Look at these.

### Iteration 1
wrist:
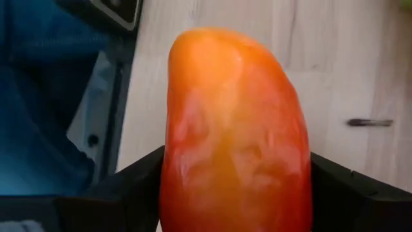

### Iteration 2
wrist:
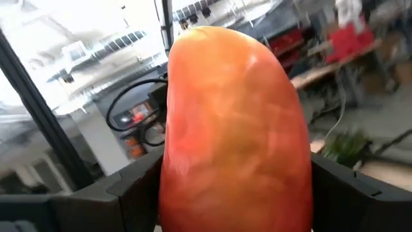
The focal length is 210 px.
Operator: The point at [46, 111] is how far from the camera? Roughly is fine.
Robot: 531 millimeters.
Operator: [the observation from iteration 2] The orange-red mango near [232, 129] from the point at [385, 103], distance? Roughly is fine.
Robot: 3395 millimeters.
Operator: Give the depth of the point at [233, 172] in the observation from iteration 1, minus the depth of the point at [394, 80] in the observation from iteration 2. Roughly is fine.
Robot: -2768 millimeters.
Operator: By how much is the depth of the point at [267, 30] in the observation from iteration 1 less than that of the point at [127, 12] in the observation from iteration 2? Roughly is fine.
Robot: 3442 millimeters.
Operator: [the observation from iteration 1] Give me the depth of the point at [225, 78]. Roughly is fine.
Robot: 75 millimeters.
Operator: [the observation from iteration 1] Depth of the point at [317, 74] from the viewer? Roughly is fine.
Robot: 128 millimeters.
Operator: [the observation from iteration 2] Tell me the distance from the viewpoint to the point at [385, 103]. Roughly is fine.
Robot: 2600 millimeters.
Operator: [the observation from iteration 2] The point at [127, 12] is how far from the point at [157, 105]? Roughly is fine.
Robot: 3898 millimeters.
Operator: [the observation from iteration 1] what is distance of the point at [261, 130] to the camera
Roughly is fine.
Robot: 72 millimeters.
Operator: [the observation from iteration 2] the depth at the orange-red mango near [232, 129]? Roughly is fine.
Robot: 69 millimeters.
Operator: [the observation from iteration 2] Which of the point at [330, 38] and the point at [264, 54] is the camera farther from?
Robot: The point at [330, 38].
